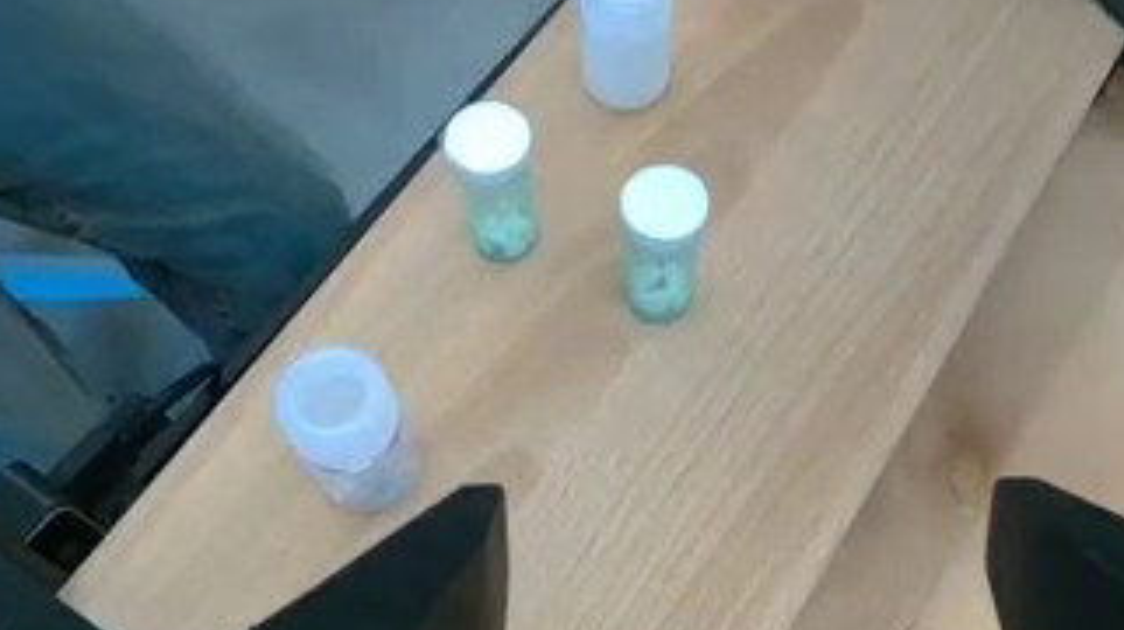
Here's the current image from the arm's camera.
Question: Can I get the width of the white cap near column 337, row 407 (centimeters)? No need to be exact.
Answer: 3cm

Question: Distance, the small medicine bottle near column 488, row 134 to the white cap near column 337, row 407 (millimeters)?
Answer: 97mm

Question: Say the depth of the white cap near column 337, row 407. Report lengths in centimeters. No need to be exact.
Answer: 31cm

